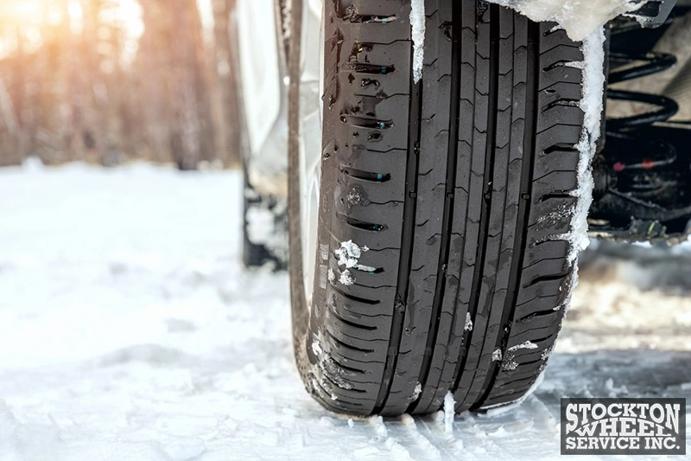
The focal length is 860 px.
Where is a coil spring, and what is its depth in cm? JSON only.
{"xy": [632, 72], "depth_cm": 87.2}
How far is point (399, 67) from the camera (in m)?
0.666
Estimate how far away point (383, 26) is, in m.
0.666
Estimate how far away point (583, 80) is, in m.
0.687
